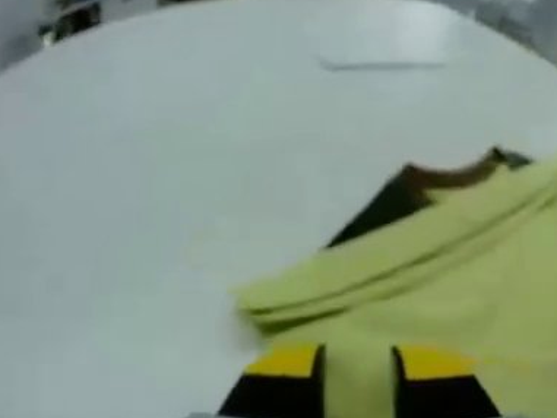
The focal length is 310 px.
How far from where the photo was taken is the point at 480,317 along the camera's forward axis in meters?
0.13

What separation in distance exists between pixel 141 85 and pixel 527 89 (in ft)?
1.90

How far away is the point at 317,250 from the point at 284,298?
0.137ft

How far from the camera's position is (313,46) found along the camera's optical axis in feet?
1.33

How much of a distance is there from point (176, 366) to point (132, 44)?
542 millimetres

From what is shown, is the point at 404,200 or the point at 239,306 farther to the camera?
the point at 404,200

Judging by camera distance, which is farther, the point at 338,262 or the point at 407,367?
the point at 338,262

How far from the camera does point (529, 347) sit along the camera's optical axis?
0.12 metres

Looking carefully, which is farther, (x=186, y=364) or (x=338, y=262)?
(x=338, y=262)

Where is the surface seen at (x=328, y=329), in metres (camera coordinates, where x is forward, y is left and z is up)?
(0.137, -0.021, -0.056)

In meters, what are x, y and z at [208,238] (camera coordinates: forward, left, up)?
(0.185, 0.043, -0.018)

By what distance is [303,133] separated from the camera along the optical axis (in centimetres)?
25.4

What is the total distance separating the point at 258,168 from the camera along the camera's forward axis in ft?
0.74

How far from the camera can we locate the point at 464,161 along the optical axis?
231 millimetres

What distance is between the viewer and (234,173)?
22.3 cm

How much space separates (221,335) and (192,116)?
206 mm

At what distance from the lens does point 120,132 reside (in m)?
0.27

